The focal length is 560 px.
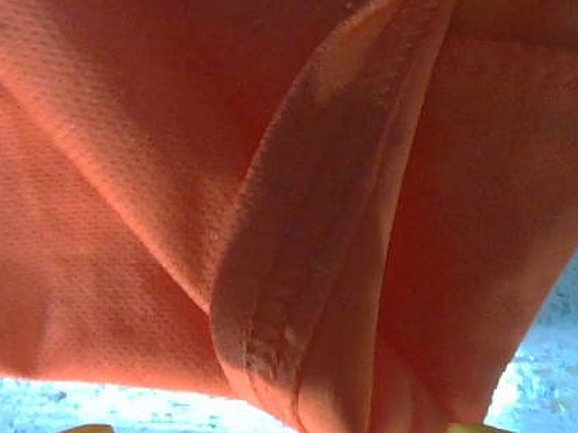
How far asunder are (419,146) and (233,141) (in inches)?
1.37

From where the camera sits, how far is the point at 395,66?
0.308ft

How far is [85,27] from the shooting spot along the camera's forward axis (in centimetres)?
9.4

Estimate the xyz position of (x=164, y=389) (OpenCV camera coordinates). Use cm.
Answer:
(-2.7, 3.7, 11.7)

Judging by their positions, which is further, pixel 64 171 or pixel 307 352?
pixel 64 171

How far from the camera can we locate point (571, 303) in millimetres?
115

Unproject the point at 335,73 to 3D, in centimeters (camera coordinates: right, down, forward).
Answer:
(0.8, -2.3, 9.2)

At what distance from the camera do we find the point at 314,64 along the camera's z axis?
92 millimetres

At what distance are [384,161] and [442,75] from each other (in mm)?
23

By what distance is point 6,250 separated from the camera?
0.117 m

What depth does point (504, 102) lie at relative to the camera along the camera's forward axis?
0.104m

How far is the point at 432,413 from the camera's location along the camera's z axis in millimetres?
105

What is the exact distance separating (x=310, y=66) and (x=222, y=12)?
0.025 metres

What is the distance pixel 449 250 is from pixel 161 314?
0.195 ft

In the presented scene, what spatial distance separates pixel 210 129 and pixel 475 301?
6.0 cm

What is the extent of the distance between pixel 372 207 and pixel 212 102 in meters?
0.036

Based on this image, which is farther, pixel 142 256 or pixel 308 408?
pixel 142 256

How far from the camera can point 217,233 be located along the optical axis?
10.0 cm

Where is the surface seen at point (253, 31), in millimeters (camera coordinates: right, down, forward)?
(-7, -34, 106)

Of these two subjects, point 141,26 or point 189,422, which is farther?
point 189,422

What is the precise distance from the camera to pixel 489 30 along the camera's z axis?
103 millimetres
